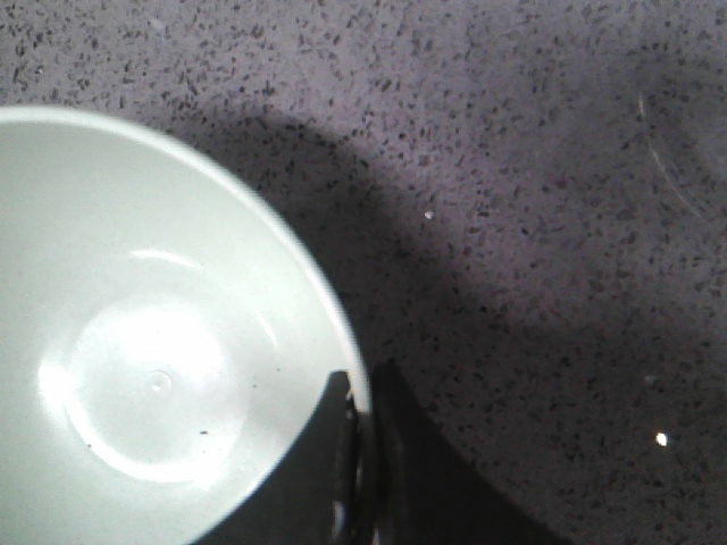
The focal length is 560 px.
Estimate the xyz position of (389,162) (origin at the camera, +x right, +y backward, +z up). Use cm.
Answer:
(0.8, -15.6, 2.7)

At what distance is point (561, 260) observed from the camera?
0.484ft

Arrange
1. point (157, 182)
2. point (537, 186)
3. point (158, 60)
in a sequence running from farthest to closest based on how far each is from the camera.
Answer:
point (158, 60)
point (537, 186)
point (157, 182)

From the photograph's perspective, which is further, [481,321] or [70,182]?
[481,321]

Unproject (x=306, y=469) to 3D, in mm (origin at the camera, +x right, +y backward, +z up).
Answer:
(-7, -77, -29)

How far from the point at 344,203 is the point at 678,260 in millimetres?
88

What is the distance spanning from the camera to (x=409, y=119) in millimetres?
155

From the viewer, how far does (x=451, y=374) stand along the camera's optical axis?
152 millimetres

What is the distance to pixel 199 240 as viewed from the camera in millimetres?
140

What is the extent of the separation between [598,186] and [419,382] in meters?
0.070

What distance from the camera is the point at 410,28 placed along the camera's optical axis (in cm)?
15.6

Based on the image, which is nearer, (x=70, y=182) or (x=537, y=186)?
(x=70, y=182)

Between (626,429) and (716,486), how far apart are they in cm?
2.5

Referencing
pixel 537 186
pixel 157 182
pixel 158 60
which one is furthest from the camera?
pixel 158 60

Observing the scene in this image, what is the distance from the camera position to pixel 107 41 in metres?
0.172

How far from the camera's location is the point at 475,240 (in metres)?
0.152

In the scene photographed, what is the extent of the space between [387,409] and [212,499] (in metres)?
0.082

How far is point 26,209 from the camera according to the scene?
13.3 cm

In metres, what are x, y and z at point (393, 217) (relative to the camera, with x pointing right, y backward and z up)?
(0.009, -0.156, 0.012)

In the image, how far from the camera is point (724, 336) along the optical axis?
14.0 cm

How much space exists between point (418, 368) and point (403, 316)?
0.015 metres

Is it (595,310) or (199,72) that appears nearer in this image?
(595,310)

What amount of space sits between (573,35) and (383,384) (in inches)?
4.18
